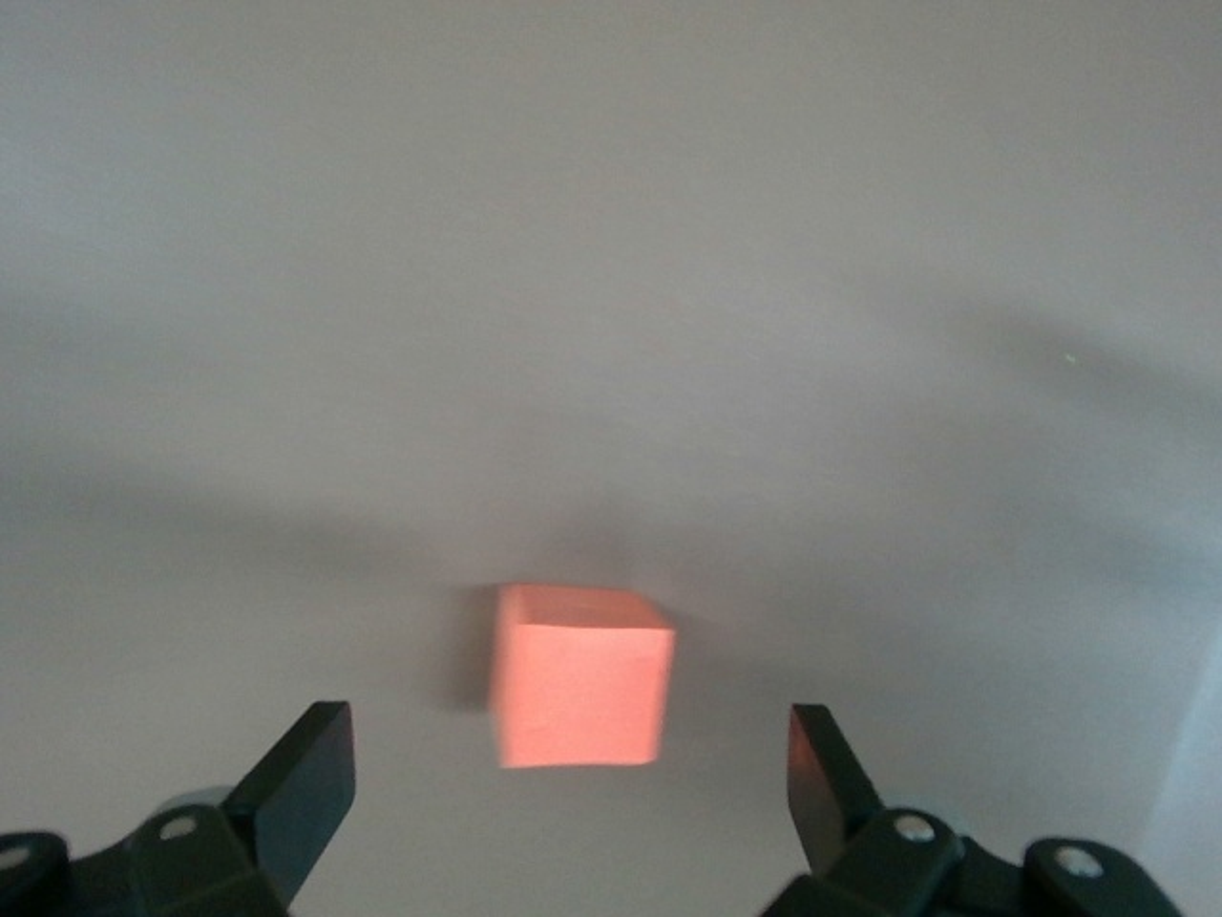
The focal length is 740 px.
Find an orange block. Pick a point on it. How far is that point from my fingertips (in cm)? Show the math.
Where the fingertips would meet: at (570, 746), depth ≈ 16.4 cm
Orange block: at (583, 654), depth ≈ 28.5 cm
Forward = object depth - fingertip depth = 28.5 - 16.4 = 12.1 cm
Right of the fingertips ≈ -0.3 cm
Down from the fingertips ≈ 1.0 cm
Straight-line distance = √(forward² + right² + down²) = √(12.1² + (-0.3)² + 1.0²) = 12.1 cm
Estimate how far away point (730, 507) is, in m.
0.364
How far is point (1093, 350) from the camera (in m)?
0.400
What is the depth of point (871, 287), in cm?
36.7
